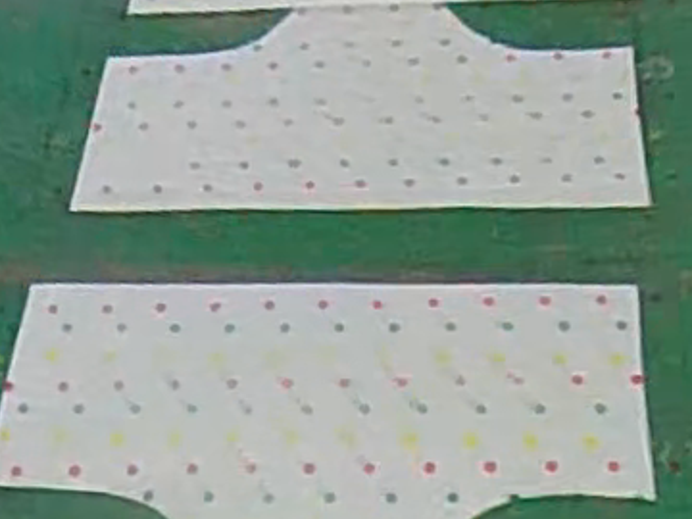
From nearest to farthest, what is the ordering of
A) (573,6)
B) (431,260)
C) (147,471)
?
(147,471) → (431,260) → (573,6)

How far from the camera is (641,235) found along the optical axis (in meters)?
0.668

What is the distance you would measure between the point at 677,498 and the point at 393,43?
13.33 inches

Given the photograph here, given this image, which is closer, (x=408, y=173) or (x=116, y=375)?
(x=116, y=375)

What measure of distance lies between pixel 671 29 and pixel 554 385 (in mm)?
269

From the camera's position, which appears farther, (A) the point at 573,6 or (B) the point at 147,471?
(A) the point at 573,6

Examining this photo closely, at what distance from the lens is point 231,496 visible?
597 mm

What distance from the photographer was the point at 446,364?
628mm

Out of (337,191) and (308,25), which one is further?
(308,25)

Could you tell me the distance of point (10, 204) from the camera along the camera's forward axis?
0.720 metres

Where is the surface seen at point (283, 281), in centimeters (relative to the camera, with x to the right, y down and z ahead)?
(-3.4, 1.2, 66.8)

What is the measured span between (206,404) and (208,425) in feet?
0.039

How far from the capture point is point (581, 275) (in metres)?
0.657

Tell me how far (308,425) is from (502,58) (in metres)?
0.276

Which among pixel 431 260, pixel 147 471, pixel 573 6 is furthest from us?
pixel 573 6

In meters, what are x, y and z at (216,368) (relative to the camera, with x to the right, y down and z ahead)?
(-0.067, 0.056, 0.638)

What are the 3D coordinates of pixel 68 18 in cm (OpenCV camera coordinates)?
(-18.2, -15.8, 81.0)

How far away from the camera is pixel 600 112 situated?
722 millimetres

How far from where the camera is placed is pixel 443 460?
60.0cm

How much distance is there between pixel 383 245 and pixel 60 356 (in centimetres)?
18.3

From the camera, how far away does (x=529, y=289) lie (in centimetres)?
65.4

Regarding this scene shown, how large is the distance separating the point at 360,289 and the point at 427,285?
0.036 m

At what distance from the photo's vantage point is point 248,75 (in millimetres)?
766
